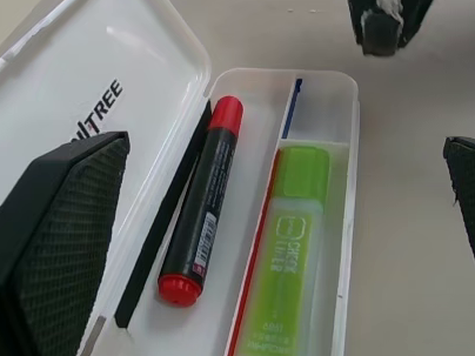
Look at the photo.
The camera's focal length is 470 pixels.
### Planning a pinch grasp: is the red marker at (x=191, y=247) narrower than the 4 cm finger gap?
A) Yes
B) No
A) Yes

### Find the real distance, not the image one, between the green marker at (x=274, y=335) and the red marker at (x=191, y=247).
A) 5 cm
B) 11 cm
A) 5 cm

